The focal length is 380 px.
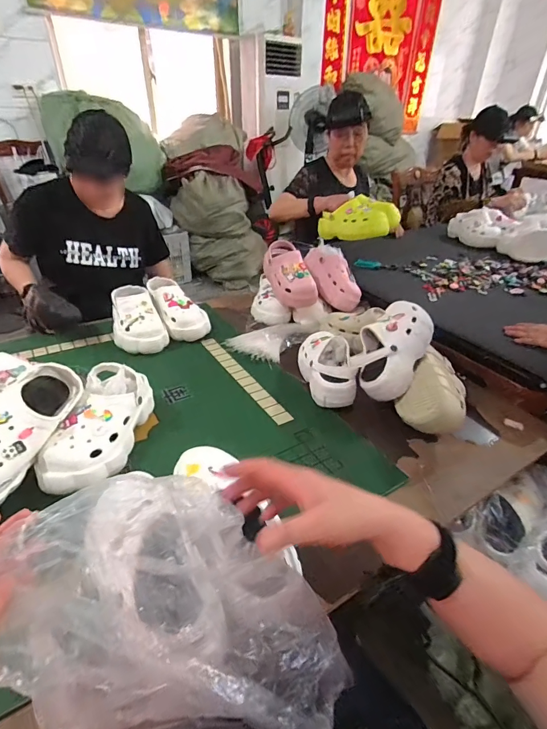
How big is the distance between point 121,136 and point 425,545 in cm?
126.6

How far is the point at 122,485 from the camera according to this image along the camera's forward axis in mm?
341

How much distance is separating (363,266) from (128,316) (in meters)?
0.83

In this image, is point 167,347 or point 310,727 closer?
point 310,727

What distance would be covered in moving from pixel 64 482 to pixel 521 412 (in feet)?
3.05

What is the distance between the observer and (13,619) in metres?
0.28

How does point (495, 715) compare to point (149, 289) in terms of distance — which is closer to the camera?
point (495, 715)

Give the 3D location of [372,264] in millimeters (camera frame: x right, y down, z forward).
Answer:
(362, -364, 1380)

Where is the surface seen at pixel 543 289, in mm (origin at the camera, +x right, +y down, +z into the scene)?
(909, -254, 1268)

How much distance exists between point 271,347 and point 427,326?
39.7 centimetres

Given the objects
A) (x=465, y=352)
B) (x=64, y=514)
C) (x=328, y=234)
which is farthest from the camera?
(x=328, y=234)

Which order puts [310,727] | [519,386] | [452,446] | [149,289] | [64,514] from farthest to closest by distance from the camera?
[149,289], [519,386], [452,446], [310,727], [64,514]

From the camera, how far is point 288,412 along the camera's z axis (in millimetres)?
822

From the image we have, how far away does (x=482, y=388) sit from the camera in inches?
38.01

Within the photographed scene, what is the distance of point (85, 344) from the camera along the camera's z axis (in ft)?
3.42

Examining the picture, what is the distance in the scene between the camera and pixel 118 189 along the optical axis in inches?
48.33

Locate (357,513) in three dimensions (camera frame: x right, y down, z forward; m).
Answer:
(0.074, 0.130, 0.330)

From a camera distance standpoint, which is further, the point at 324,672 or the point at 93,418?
the point at 93,418

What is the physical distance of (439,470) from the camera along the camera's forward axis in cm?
67.7

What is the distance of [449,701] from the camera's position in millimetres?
573

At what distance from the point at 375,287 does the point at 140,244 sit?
0.87 metres

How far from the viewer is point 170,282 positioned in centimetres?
120.7

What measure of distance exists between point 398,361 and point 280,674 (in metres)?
0.59
